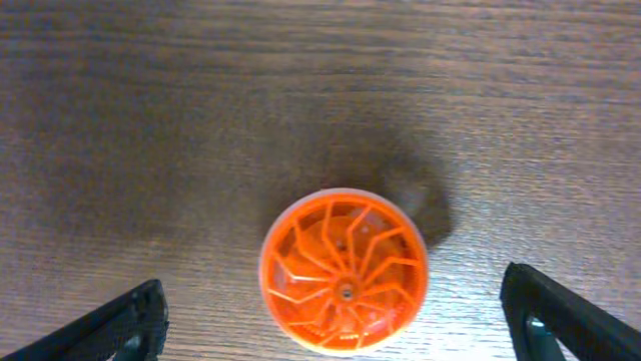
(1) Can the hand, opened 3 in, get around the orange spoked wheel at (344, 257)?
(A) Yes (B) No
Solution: A
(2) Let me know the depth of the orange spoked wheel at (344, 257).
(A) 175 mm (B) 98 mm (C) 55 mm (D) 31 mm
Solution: B
